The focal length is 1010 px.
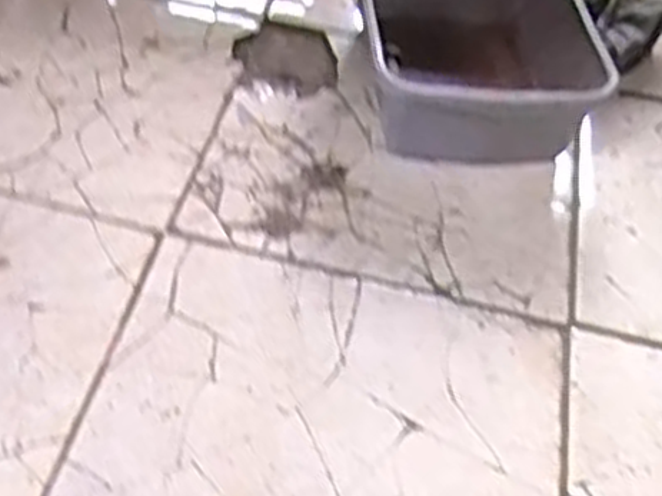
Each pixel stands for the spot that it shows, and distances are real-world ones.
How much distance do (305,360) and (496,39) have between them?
0.548 meters

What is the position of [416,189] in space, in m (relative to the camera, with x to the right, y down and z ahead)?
(0.091, -0.062, 1.078)

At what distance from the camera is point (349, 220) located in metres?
1.041

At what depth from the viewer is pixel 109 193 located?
1030 millimetres

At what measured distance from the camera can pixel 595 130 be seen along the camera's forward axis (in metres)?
1.179

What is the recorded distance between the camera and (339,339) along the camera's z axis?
3.053ft

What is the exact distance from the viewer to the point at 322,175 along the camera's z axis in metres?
1.094

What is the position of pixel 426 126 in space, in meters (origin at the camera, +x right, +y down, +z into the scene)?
(0.098, -0.125, 1.041)

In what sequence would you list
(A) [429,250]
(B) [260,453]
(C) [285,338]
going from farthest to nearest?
(A) [429,250], (C) [285,338], (B) [260,453]

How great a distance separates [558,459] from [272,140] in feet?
1.534

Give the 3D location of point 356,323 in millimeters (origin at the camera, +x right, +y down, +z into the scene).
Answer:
(24, 71, 947)

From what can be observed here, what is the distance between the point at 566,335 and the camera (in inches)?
38.17

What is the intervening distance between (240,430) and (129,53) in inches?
21.56

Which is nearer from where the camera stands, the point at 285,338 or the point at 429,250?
the point at 285,338

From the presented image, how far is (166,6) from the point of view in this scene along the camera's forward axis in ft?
4.201

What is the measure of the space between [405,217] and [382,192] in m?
0.042

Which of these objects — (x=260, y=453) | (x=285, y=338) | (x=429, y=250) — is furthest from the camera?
(x=429, y=250)

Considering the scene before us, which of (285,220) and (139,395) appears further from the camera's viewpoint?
(285,220)

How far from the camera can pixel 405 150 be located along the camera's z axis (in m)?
1.087

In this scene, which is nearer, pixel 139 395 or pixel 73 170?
pixel 139 395

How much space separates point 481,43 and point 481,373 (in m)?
0.493

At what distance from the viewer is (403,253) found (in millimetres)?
1016

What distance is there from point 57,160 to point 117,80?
161 mm
